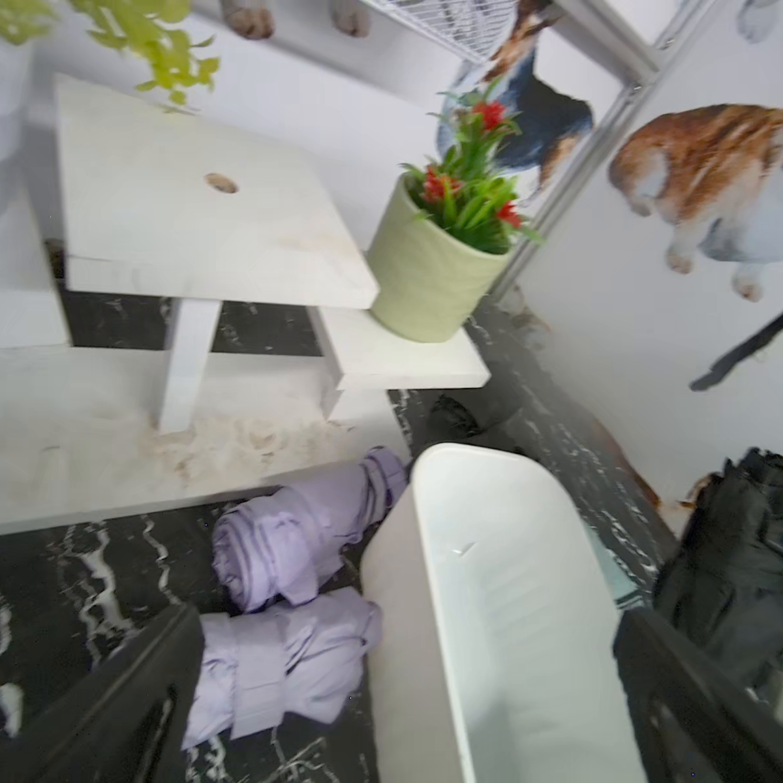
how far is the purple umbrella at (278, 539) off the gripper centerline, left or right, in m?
0.096 to the left
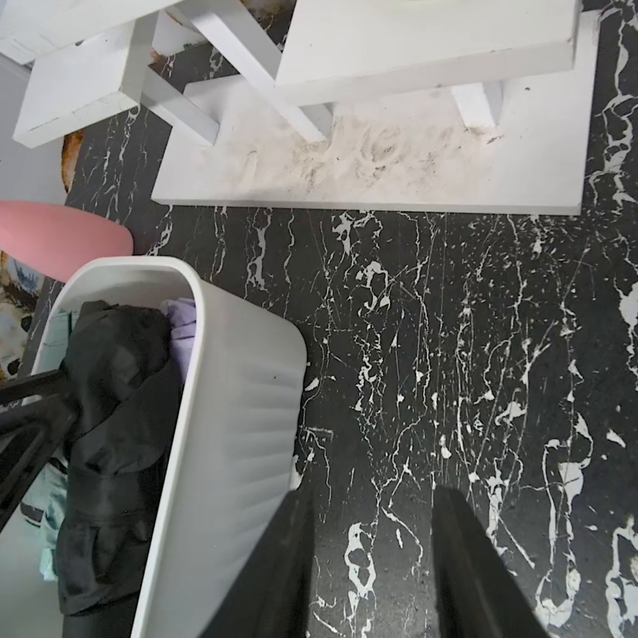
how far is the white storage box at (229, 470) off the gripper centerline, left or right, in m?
0.092 to the left
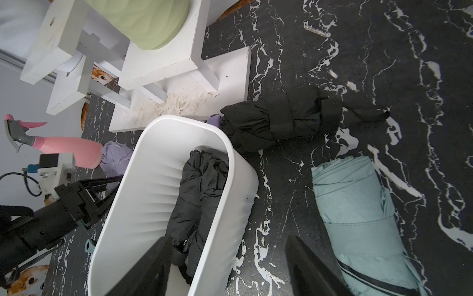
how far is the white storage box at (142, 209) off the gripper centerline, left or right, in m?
0.142 to the left
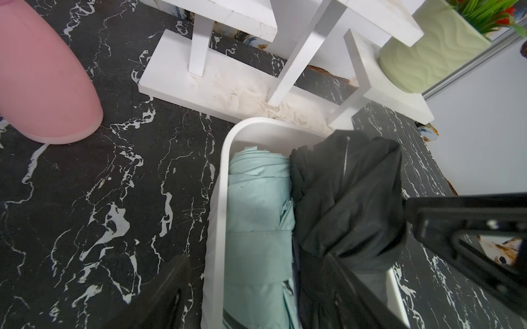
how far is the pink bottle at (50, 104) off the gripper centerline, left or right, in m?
0.199 to the left
